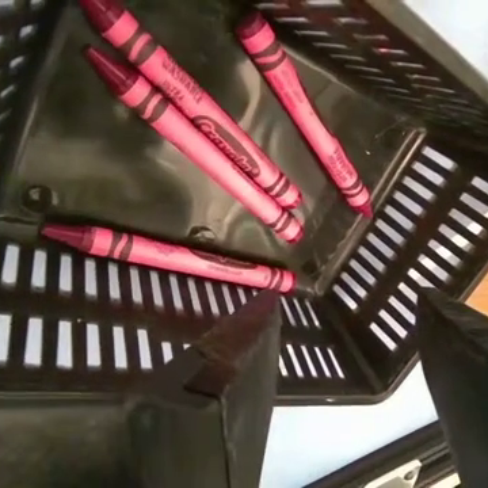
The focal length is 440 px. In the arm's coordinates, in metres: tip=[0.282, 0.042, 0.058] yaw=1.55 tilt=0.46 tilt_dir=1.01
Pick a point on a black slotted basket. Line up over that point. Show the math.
Black slotted basket: at (14, 316)
Going straight down, the gripper lands at: (270, 209)
Error right in the picture ≈ -0.077 m
Error up in the picture ≈ -0.002 m
Picture right, in the arm's axes = (cos(yaw), sin(yaw)) = (cos(1.55), sin(1.55)) = (0.021, 1.000)
Picture up, in the arm's axes = (-sin(yaw), cos(yaw)) = (-1.000, 0.021)
Move = error right × picture right + error up × picture up = -0.077 × (0.021, 1.000) + (-0.002) × (-1.000, 0.021) = (0.000, -0.077) m
Goal = tip + move = (0.282, 0.042) + (0.000, -0.077) = (0.282, -0.035) m
Length of the move = √(0.000² + (-0.077)²) = 0.077 m
Lined up before moving (within 0.02 m)? 0.077 ≥ 0.02, so no
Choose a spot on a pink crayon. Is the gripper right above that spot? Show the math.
Pink crayon: at (132, 87)
Going straight down, the gripper lands at: (270, 209)
Error right in the picture ≈ -0.036 m
Error up in the picture ≈ 0.045 m
Picture right, in the arm's axes = (cos(yaw), sin(yaw)) = (cos(1.55), sin(1.55)) = (0.021, 1.000)
Picture up, in the arm's axes = (-sin(yaw), cos(yaw)) = (-1.000, 0.021)
Move = error right × picture right + error up × picture up = -0.036 × (0.021, 1.000) + 0.045 × (-1.000, 0.021) = (-0.046, -0.035) m
Goal = tip + move = (0.282, 0.042) + (-0.046, -0.035) = (0.236, 0.007) m
Length of the move = √((-0.046)² + (-0.035)²) = 0.058 m
Lined up (within 0.02 m)? 0.058 ≥ 0.02, so no
